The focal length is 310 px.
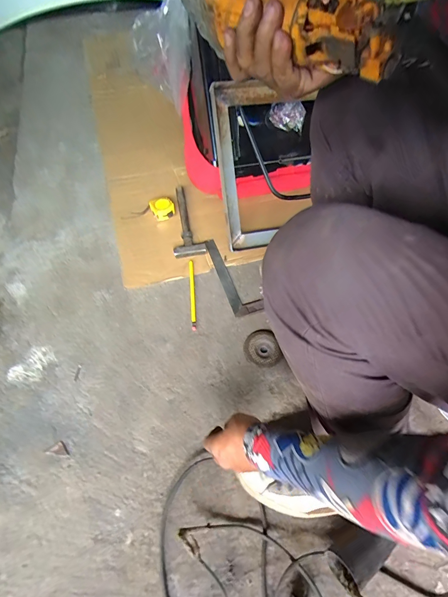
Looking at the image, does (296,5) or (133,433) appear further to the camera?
(133,433)

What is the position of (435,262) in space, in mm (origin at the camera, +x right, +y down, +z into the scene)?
(157, -27, 229)

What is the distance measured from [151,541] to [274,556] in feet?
0.635

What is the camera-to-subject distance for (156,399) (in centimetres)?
61.2

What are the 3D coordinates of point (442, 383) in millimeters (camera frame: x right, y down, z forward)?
(177, 69, 250)

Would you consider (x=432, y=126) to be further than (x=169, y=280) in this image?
No

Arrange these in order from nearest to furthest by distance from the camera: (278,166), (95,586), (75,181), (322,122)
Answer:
(322,122)
(95,586)
(278,166)
(75,181)

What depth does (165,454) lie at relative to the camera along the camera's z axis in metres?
0.557

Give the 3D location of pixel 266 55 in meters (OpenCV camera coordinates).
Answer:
(0.039, -0.223, 0.283)

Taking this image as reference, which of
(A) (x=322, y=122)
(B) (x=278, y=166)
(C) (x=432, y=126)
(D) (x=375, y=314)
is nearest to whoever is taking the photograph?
(D) (x=375, y=314)

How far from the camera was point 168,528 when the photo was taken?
0.495 meters

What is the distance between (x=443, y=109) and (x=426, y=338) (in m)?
0.259

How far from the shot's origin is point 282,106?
762 mm

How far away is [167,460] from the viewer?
55.2 centimetres

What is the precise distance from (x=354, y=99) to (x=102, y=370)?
623 mm

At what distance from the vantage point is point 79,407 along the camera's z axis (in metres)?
0.603

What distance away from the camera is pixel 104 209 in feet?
3.116

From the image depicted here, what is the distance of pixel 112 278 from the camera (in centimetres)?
77.9

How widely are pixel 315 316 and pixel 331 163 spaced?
0.257 metres

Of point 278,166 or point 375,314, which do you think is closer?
point 375,314

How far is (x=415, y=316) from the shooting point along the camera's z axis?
226mm

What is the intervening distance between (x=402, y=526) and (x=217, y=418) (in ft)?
1.347

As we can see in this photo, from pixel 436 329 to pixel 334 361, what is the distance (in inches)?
3.17
